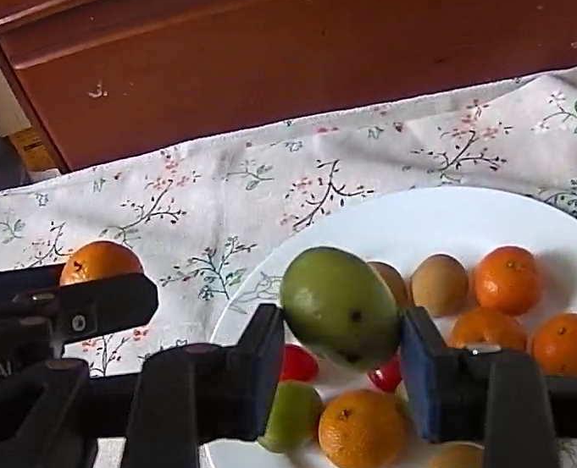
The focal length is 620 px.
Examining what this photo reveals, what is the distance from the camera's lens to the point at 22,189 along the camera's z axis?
1.573 ft

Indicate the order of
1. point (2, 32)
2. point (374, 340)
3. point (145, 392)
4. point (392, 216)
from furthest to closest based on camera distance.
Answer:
point (2, 32) → point (392, 216) → point (374, 340) → point (145, 392)

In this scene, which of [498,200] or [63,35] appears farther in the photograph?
[63,35]

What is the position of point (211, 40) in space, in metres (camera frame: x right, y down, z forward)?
(-0.049, -0.120, 0.379)

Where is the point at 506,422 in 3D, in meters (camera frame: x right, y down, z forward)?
(0.027, 0.025, 0.075)

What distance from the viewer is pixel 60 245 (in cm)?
42.5

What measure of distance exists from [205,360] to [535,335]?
0.184 meters

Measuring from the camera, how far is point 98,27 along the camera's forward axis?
1.237 feet

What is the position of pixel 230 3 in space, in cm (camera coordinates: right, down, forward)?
(-3.6, -13.7, 35.8)

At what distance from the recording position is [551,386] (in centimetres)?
9.0

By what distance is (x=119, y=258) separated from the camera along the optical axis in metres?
0.220

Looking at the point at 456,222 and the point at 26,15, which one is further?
the point at 26,15

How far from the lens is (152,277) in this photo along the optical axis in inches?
14.52

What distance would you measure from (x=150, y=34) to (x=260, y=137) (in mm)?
101

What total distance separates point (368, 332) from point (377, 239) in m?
0.193

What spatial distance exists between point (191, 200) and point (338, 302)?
0.923 ft

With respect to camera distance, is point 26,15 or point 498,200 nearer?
point 498,200

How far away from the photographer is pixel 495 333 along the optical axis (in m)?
0.245

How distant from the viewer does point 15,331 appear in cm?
14.6

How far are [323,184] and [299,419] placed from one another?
0.163 metres

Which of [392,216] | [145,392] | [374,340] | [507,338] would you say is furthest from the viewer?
[392,216]

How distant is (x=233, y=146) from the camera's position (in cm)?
42.3

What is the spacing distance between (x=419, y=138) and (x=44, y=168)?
0.435m
